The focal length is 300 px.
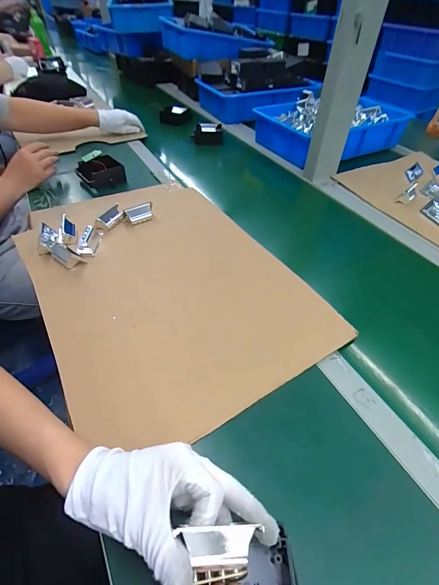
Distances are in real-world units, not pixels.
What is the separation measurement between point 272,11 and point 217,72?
487 millimetres

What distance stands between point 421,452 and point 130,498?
315 mm

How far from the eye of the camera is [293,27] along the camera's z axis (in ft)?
4.470

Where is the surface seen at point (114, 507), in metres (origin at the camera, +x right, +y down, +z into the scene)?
(-0.081, 0.166, 0.233)

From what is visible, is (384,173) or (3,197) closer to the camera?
(3,197)

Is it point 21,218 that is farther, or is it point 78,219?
point 21,218

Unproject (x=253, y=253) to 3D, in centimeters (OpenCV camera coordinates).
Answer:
(6.4, -7.3, 56.5)

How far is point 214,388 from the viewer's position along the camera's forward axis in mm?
608

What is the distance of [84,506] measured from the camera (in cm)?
24.1

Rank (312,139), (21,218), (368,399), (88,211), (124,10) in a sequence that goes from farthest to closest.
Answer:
(124,10)
(21,218)
(312,139)
(88,211)
(368,399)

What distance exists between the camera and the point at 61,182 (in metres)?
0.788

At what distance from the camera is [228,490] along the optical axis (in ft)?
0.831

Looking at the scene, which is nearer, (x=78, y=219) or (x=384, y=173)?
(x=78, y=219)

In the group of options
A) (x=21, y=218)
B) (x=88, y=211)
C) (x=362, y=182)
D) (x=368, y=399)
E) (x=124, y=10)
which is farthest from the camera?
(x=124, y=10)

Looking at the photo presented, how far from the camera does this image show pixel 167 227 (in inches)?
23.96

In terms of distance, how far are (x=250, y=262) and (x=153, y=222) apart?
0.220m

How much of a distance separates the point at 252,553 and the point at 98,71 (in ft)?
9.191

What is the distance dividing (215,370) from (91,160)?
61.0 cm

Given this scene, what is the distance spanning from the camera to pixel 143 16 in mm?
1324

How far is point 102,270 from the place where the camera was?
0.536 meters

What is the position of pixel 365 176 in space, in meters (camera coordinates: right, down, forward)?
(0.388, -0.310, 0.805)

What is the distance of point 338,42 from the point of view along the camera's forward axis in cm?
57.0

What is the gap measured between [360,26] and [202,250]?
19.40 inches
